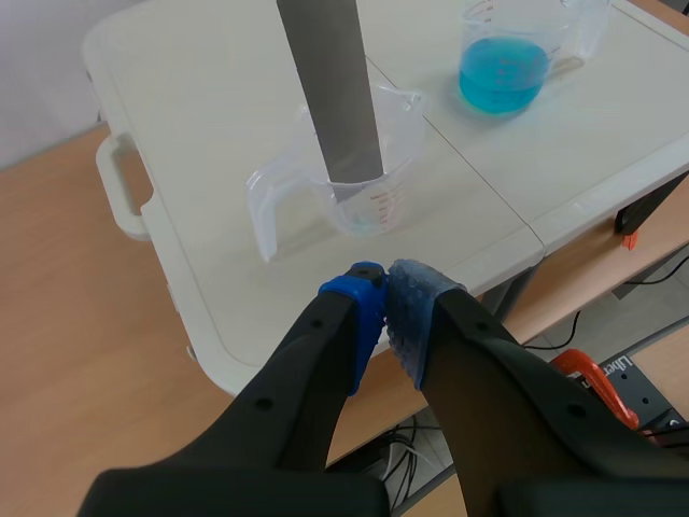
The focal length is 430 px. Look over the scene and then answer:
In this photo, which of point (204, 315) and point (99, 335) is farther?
point (99, 335)

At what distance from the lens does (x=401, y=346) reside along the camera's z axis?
0.121 meters

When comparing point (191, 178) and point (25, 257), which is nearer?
point (191, 178)

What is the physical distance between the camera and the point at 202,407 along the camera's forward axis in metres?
0.505

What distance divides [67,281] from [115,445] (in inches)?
9.99

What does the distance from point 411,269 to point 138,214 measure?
0.356 meters

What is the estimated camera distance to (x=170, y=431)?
0.498 metres

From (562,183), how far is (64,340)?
62.1 centimetres

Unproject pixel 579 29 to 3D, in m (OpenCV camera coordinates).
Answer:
(0.205, -0.211, 0.371)

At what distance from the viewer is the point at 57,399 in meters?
0.527

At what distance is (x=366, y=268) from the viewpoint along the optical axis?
12.2 centimetres

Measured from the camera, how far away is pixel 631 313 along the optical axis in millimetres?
1122

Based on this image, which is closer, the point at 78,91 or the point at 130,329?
the point at 130,329

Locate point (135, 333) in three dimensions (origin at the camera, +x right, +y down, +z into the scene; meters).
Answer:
(-0.282, 0.088, 0.557)

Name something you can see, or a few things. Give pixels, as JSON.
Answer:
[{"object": "plate", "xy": [335, 93]}]

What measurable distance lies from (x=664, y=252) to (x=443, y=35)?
15.26 inches

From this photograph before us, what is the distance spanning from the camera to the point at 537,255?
331 millimetres

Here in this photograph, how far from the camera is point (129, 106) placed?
0.445 metres
